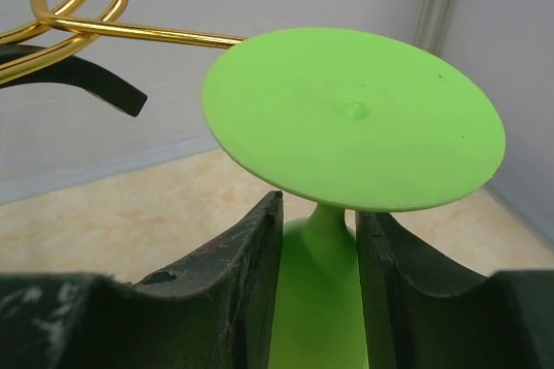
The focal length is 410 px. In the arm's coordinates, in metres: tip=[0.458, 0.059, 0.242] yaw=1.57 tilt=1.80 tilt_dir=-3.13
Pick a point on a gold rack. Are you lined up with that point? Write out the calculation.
Gold rack: pixel (86, 30)
Going straight down, the gripper lands at: (319, 202)
Offset right in the picture ≈ -0.077 m
Offset up in the picture ≈ 0.015 m
Picture right, in the arm's axes = (cos(yaw), sin(yaw)) = (cos(1.57), sin(1.57)) = (0.001, 1.000)
Picture up, in the arm's axes = (-sin(yaw), cos(yaw)) = (-1.000, 0.001)
Move = offset right × picture right + offset up × picture up = -0.077 × (0.001, 1.000) + 0.015 × (-1.000, 0.001) = (-0.015, -0.077) m
Target = tip + move = (0.458, 0.059) + (-0.015, -0.077) = (0.443, -0.018) m
Distance to move = √((-0.015)² + (-0.077)²) = 0.078 m
Lined up (within 0.02 m)? 0.078 ≥ 0.02, so no
